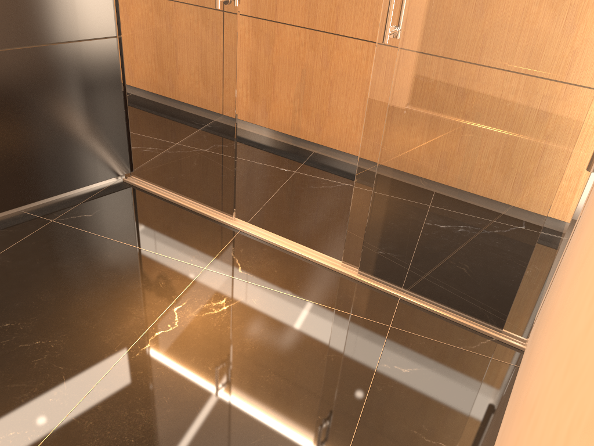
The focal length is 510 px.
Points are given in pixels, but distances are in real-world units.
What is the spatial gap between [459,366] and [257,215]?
1.52 m

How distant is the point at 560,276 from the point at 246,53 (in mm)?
2918

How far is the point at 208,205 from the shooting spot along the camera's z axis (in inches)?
125

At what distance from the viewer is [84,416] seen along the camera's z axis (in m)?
1.90

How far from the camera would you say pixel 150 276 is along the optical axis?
262 centimetres

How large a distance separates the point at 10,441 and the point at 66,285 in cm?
86

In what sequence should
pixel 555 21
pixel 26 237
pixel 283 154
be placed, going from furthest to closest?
pixel 283 154
pixel 26 237
pixel 555 21

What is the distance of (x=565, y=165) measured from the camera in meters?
1.97

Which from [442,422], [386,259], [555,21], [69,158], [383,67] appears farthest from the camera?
[69,158]

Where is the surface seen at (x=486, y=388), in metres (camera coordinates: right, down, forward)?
(0.80, 0.70, 2.17)

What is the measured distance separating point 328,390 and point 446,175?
104 centimetres

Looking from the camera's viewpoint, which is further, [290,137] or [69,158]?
[290,137]

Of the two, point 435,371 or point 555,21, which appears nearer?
point 555,21

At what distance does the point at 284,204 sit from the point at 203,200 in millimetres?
533

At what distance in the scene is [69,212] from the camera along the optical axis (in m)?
3.07

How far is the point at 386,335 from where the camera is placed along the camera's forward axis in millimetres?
2392

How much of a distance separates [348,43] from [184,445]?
9.06ft

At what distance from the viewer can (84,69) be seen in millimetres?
2933

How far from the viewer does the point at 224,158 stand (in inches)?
116

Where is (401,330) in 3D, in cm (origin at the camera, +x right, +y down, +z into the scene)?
(49, 51, 243)

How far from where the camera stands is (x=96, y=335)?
7.36 ft

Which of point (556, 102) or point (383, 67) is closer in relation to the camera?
point (556, 102)

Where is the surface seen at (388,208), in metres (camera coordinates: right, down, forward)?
(0.44, -0.07, 2.47)
